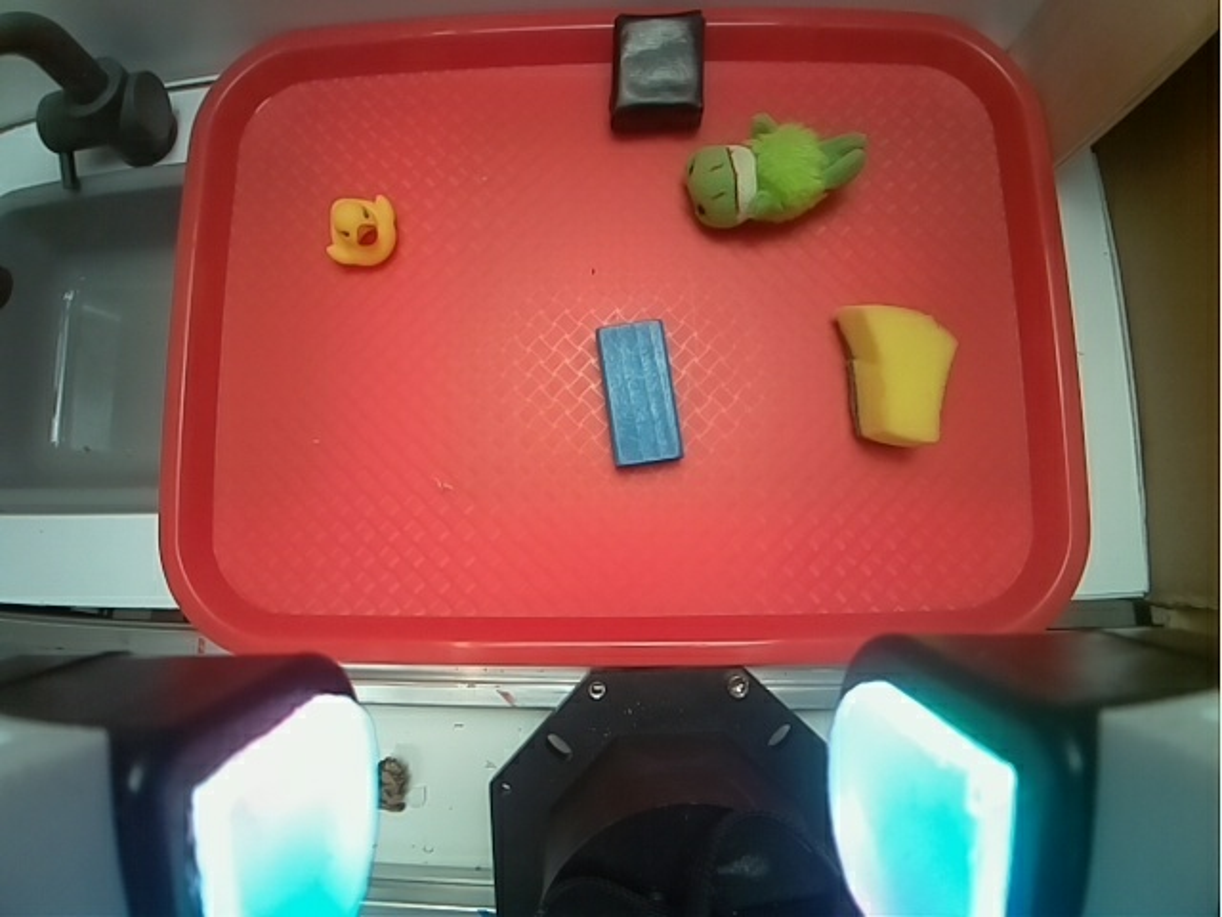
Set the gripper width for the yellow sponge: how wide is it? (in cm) It measures about 3.9 cm.
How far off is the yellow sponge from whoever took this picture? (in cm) It's 25.1 cm away.
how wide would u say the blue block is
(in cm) Probably around 2.9 cm.
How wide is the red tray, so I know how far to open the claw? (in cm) Best guess: 24.0 cm.
